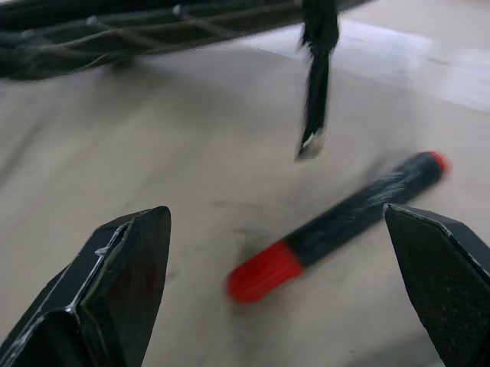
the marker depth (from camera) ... 138 mm
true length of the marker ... 124 mm
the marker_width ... 16 mm
